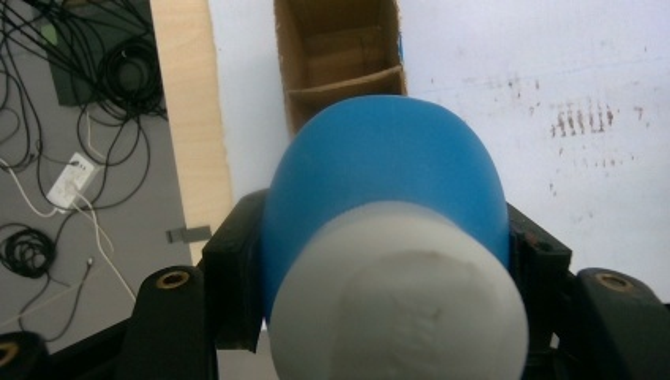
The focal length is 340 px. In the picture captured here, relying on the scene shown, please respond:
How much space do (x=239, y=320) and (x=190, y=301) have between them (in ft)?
0.050

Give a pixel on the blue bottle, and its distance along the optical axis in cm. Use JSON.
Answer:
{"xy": [387, 181], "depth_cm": 7.2}

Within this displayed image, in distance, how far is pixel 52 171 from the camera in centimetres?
120.5

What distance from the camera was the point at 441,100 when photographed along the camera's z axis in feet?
1.414

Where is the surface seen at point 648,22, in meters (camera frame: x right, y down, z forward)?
(0.365, -0.195, 0.399)

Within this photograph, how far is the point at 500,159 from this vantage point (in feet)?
1.414

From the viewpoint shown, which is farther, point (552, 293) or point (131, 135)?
point (131, 135)

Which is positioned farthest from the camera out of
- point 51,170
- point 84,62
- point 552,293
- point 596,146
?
point 51,170

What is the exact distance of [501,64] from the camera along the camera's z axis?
419mm

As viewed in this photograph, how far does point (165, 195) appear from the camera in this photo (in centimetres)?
117.5

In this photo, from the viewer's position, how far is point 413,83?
432mm

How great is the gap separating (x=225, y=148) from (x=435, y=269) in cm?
45.2

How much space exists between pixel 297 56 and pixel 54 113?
4.089 ft

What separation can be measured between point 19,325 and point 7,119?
0.765 m

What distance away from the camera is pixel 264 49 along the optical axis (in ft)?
1.468

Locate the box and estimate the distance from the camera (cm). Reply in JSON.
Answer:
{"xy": [340, 54], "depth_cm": 43.1}

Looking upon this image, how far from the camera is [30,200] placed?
1.226 m

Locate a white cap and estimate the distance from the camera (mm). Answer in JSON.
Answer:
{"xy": [395, 292], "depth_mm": 53}

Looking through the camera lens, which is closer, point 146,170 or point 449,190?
point 449,190

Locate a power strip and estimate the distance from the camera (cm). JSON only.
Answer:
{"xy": [68, 181], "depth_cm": 120.2}

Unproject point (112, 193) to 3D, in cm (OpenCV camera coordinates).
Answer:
(-77.8, 1.2, 119.2)
